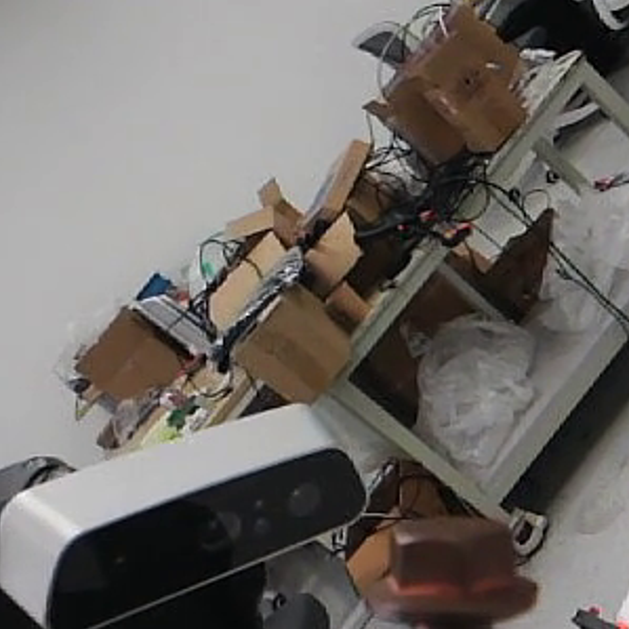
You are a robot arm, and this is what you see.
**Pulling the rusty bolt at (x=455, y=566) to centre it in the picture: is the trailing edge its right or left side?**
Right.

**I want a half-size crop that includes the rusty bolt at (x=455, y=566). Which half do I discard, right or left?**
Left.

